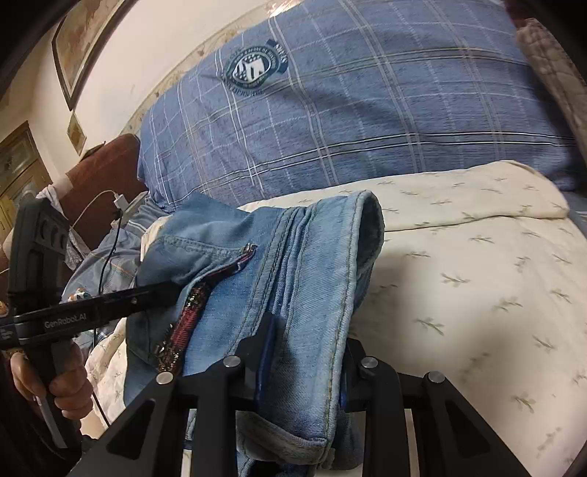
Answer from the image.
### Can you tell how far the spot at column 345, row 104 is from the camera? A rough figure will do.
Approximately 12 inches

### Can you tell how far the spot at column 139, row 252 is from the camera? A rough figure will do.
Approximately 18 inches

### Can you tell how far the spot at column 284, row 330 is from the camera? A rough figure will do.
Approximately 5 inches

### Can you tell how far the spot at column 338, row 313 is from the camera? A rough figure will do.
Approximately 4 inches

